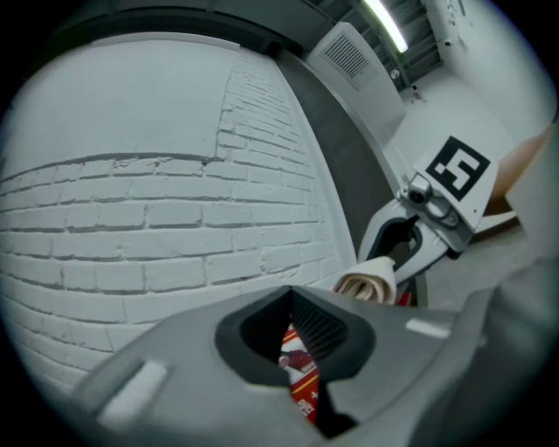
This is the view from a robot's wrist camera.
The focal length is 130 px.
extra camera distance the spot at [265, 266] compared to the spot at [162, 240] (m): 0.10
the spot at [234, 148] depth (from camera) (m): 0.36
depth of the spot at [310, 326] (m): 0.07
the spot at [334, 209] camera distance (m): 0.50
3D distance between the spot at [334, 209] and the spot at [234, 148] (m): 0.42
